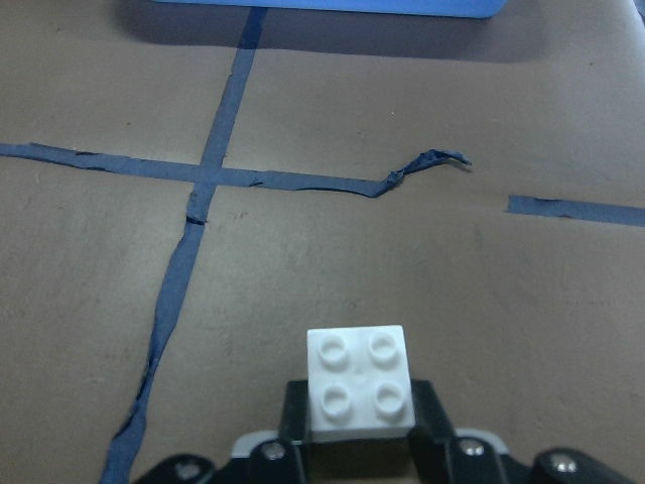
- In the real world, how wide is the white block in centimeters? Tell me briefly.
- Somewhere near 3.1 cm.
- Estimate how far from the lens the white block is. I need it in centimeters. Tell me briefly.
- Depth: 14.2 cm.
